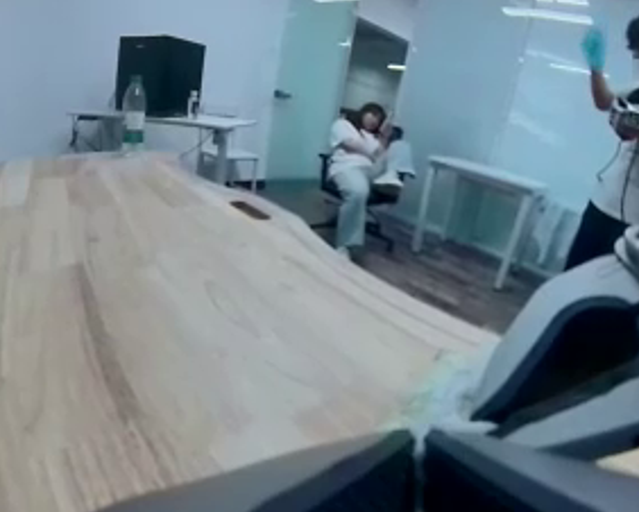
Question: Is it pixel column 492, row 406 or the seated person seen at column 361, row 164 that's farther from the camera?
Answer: The seated person seen at column 361, row 164 is more distant.

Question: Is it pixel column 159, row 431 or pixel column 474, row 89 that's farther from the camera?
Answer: Pixel column 474, row 89 is more distant.

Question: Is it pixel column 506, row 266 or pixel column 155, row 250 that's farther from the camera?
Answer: Pixel column 506, row 266 is more distant.

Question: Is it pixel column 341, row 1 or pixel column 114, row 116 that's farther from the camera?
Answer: Pixel column 341, row 1 is more distant.

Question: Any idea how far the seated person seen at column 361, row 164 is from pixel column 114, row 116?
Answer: ~173 centimeters

